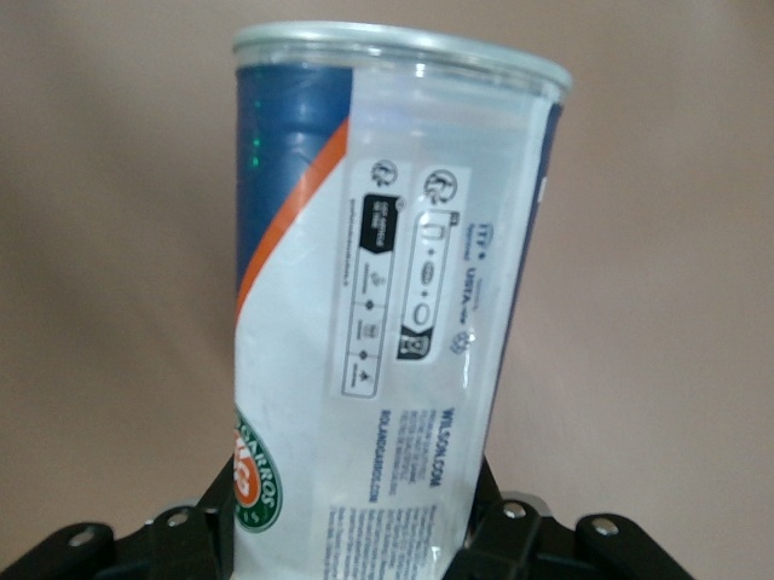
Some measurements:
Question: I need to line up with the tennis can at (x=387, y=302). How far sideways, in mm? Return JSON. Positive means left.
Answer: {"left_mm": -10}

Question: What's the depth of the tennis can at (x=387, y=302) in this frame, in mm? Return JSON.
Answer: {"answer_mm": 96}

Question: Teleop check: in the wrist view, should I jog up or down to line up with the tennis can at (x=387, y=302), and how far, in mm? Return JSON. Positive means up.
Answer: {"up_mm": 65}

